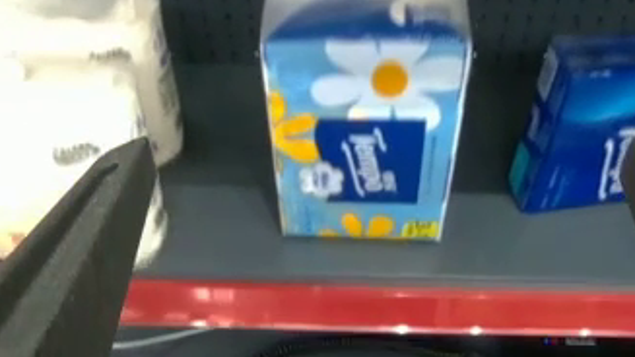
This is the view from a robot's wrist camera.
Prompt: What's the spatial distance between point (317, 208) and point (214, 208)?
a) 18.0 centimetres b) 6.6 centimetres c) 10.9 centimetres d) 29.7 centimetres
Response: c)

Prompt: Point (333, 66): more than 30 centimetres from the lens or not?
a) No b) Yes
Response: b)

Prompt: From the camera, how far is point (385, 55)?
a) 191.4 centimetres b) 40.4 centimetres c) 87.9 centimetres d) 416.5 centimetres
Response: b)

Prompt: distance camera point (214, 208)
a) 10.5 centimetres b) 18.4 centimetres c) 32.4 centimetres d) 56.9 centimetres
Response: d)

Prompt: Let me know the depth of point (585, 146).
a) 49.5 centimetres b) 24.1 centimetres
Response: a)

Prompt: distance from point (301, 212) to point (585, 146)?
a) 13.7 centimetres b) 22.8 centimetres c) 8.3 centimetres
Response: b)

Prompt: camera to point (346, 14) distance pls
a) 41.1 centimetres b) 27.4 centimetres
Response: a)

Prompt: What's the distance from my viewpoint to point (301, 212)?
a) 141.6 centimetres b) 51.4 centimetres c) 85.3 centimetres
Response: b)

